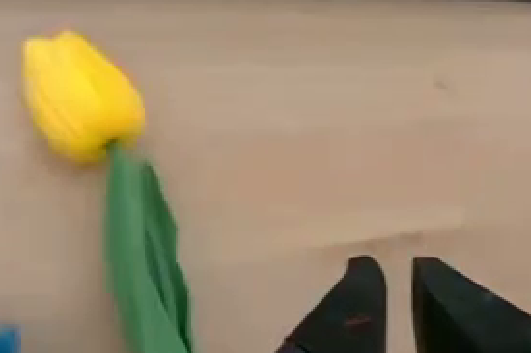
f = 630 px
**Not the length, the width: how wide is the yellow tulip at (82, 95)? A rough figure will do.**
Probably around 3 cm.

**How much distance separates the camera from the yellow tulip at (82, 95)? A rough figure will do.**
Its depth is about 21 cm.

